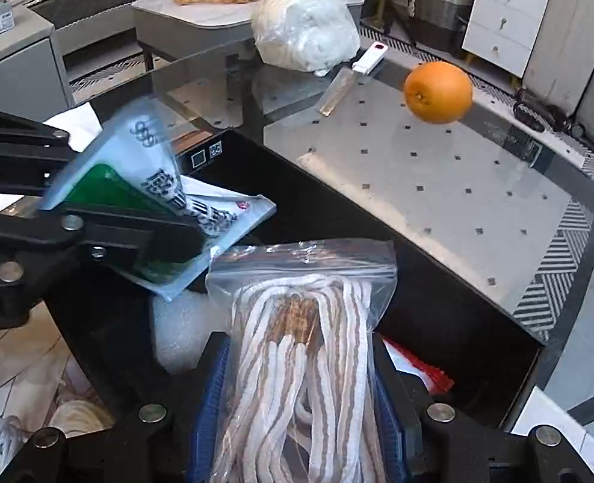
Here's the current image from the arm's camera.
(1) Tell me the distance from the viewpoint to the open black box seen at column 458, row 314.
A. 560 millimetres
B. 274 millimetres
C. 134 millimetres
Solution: C.
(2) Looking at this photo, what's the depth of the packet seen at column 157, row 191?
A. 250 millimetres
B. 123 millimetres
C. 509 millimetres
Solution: B.
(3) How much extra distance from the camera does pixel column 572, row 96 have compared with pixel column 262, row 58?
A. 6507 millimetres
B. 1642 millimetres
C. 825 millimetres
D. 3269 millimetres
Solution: C.
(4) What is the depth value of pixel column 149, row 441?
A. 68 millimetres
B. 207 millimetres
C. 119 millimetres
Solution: A.
